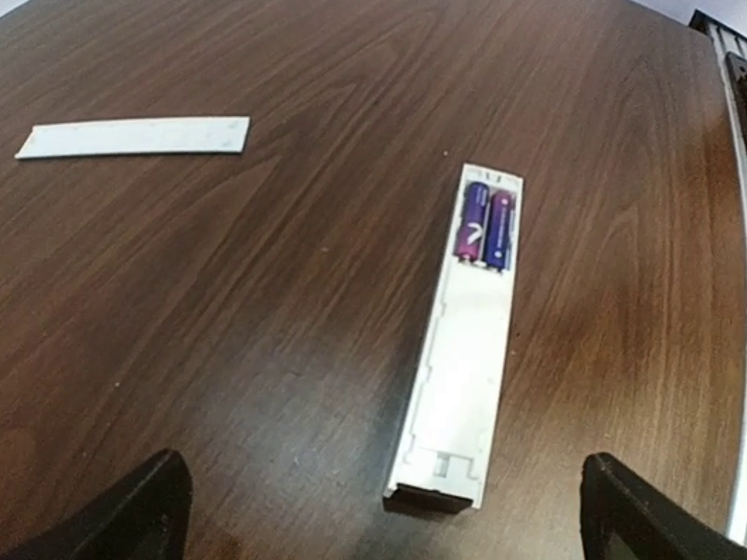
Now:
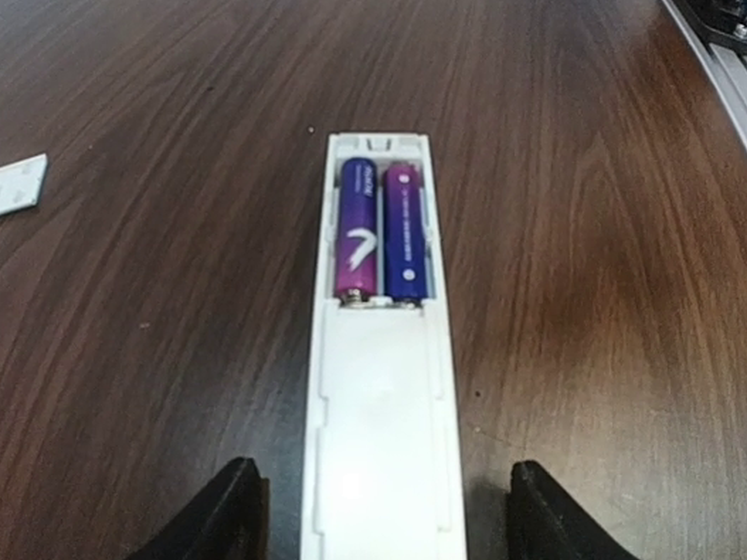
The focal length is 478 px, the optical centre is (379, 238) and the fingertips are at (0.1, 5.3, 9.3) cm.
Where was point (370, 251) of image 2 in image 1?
[478, 237]
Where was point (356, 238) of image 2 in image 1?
[472, 228]
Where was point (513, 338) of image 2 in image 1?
[545, 310]
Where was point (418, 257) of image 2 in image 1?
[504, 247]
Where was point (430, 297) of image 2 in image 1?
[506, 269]
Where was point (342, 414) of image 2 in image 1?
[451, 314]
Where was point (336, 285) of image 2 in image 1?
[457, 250]
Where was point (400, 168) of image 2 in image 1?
[503, 195]
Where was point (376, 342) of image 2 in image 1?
[474, 285]
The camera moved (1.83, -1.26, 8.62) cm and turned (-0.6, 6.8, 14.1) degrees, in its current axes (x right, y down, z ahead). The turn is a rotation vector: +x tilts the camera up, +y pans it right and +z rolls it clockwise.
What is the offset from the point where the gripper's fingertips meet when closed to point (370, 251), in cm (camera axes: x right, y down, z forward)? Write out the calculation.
In image 1: (478, 237)
Lens distortion: small
Corrected for the turn = (478, 237) rotated by (0.6, -6.8, -14.1) degrees = (417, 215)
Parallax in x = 417 − 370 = 47 px
Pixels from centre = 417 − 379 = 38 px
Depth = (focal length × move right − pixels from centre × move ahead) ÷ parallax = (478 × 1.83 − 38 × 8.62) ÷ 47 = (874.74 − 327.56) ÷ 47 = 547.18 ÷ 47 = 11.6 cm
Right of the camera = (x − centre x) × depth ÷ focal length = (370 − 379) × 11.6 ÷ 478 = -0.2 cm
Down from the camera = (y − centre y) × depth ÷ focal length = (251 − 238) × 11.6 ÷ 478 = 0.3 cm
Offset = (right, down, depth) − fingertips = (-0.2, 0.3, 11.6) − (0.1, 5.3, 9.3) = (-0.3, -5.0, 2.3) cm
Between the fingers? no
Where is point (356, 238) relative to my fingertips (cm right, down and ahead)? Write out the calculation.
In image 1: (472, 228)
Lens distortion: small
Corrected for the turn = (472, 228) rotated by (0.6, -6.8, -14.1) degrees = (409, 208)
Parallax in x = 409 − 356 = 53 px
Pixels from centre = 409 − 379 = 30 px
Depth = (focal length × move right − pixels from centre × move ahead) ÷ parallax = (478 × 1.83 − 30 × 8.62) ÷ 53 = (874.74 − 258.6) ÷ 53 = 616.14 ÷ 53 = 11.6 cm
Right of the camera = (x − centre x) × depth ÷ focal length = (356 − 379) × 11.6 ÷ 478 = -0.6 cm
Down from the camera = (y − centre y) × depth ÷ focal length = (238 − 238) × 11.6 ÷ 478 = 0.0 cm
Offset = (right, down, depth) − fingertips = (-0.6, 0.0, 11.6) − (0.1, 5.3, 9.3) = (-0.7, -5.3, 2.3) cm
Between the fingers? no
